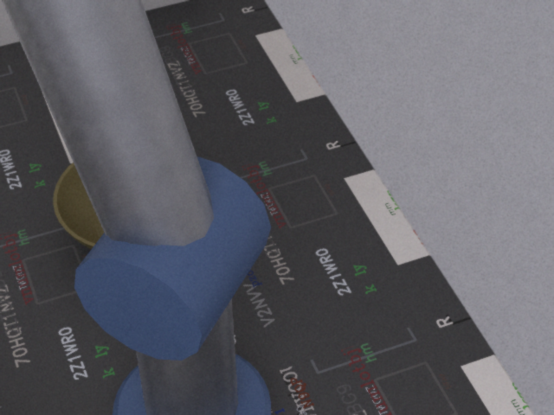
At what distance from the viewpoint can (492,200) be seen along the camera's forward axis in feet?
7.517

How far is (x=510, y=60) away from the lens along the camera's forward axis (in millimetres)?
2586

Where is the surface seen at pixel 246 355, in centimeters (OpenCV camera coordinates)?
(-2.3, 11.0, 87.4)

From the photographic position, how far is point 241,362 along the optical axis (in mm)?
826

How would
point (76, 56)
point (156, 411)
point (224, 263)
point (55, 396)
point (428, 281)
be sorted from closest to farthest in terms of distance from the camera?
1. point (76, 56)
2. point (224, 263)
3. point (156, 411)
4. point (55, 396)
5. point (428, 281)

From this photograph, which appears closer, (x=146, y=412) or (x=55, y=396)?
(x=146, y=412)

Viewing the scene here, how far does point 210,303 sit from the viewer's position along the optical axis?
65.5 centimetres

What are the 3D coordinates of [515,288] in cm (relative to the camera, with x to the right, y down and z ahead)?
(43.4, 14.7, 213.7)

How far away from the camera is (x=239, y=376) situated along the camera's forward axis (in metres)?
0.818

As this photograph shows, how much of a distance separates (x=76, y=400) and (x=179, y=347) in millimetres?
208

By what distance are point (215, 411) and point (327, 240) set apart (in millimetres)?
231

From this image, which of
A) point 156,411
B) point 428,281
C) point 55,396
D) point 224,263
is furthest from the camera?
point 428,281

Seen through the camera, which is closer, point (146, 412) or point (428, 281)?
point (146, 412)

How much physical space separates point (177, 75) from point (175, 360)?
1.535 ft

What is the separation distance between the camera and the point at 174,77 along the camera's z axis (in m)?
1.096

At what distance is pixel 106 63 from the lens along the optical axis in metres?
0.570

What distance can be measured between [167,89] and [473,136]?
1869 mm

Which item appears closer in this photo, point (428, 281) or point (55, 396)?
point (55, 396)

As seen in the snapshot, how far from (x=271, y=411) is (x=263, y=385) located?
34 millimetres

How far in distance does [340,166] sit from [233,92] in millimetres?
137

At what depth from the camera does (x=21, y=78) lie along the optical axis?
1.097 m

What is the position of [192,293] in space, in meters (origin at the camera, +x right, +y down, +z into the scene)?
(-0.046, 0.047, 0.641)

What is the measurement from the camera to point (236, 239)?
2.208 ft
